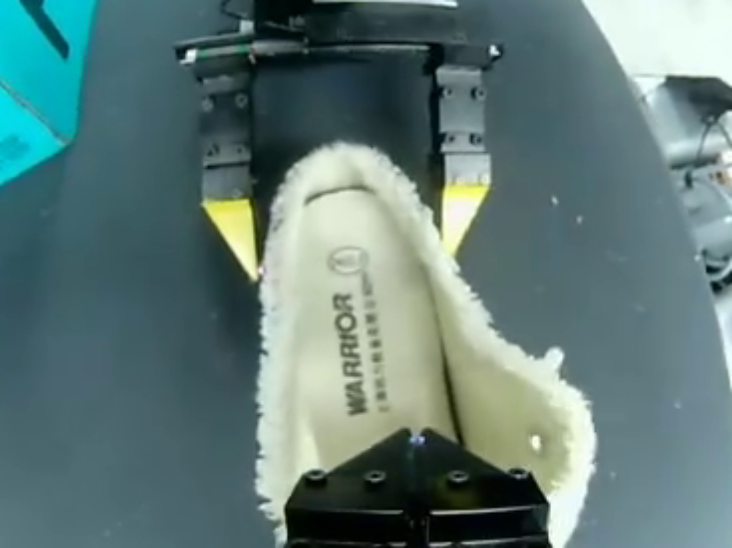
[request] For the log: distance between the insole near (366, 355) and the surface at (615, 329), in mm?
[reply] 154 millimetres
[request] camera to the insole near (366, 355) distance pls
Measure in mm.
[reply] 163 millimetres
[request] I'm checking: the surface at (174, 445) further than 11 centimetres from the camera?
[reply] yes
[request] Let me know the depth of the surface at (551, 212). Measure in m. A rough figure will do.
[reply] 0.22 metres
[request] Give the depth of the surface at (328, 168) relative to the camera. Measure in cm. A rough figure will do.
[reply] 17 centimetres
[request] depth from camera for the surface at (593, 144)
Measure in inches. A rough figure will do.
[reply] 9 inches
